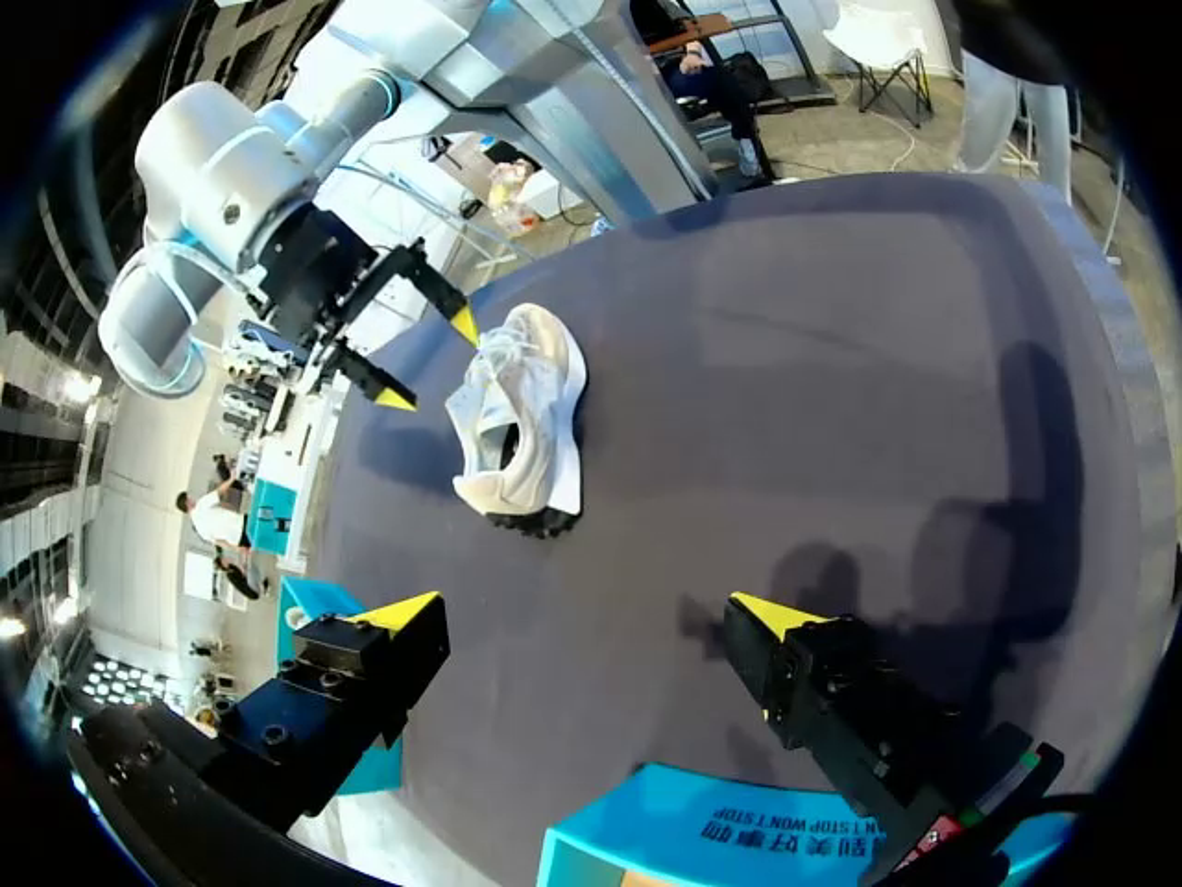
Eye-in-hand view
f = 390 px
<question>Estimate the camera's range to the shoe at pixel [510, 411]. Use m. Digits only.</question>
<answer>0.379</answer>
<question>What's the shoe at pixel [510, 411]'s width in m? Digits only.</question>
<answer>0.135</answer>
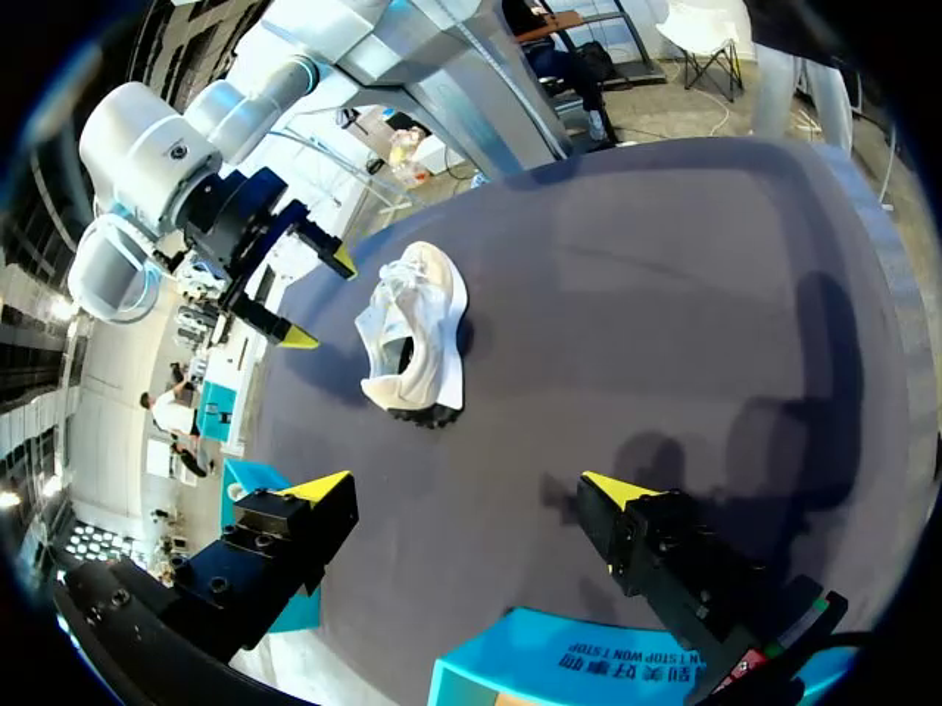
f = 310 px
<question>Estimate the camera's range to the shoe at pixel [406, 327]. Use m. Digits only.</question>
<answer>0.376</answer>
